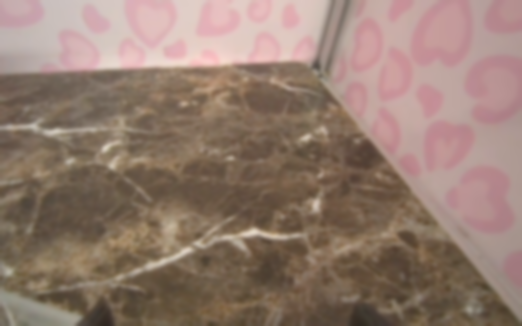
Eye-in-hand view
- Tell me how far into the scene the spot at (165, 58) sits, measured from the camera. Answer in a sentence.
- The depth is 16.6 inches.
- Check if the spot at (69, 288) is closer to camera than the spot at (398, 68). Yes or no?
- yes
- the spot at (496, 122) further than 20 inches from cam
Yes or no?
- no
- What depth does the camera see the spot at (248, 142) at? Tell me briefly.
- Around 11.6 inches.
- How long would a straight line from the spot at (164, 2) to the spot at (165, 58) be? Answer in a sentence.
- It's about 3.0 inches.
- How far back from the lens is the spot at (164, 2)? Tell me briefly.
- Maybe 14.7 inches.
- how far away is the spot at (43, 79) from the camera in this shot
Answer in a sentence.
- It's about 13.0 inches away.
